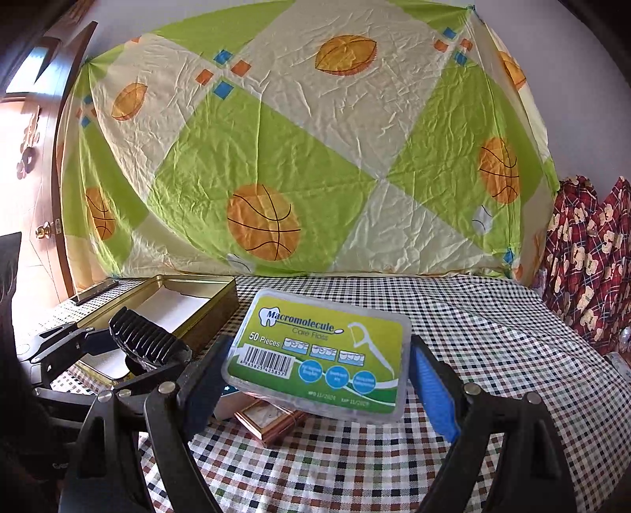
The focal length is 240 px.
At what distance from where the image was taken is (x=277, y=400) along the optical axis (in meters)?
0.09

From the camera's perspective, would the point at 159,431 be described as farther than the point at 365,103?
No

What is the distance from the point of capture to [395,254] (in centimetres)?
48.7

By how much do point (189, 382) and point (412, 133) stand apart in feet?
1.71

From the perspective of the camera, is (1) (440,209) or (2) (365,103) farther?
(1) (440,209)

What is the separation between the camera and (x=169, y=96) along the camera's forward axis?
377 mm

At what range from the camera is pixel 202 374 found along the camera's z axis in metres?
0.08

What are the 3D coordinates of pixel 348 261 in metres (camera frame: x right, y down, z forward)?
(0.063, -0.021, 0.498)

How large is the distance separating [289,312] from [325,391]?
0.128 feet

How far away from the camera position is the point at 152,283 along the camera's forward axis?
0.41m

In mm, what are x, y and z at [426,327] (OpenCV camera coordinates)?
(158, 82, 324)

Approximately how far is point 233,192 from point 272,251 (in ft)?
0.48

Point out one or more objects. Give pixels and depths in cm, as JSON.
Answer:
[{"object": "tin", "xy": [213, 311], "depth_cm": 32.4}, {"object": "green label", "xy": [322, 351], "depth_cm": 9.6}]

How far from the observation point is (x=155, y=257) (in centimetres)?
52.4

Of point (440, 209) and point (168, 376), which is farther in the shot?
point (440, 209)

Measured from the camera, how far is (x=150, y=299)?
1.296 feet

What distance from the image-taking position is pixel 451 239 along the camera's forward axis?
0.47m

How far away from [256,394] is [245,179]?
1.459 feet
